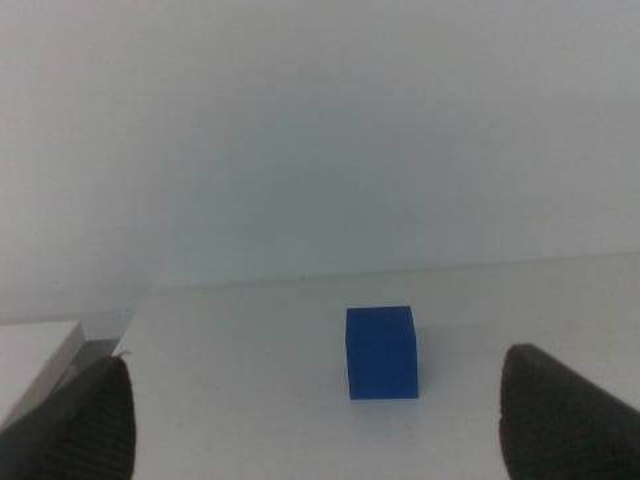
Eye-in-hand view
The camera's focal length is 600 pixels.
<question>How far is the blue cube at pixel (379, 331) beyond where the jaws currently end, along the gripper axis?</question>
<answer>roughly 285 mm</answer>
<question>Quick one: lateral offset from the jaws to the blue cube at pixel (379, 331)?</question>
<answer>56 mm right</answer>
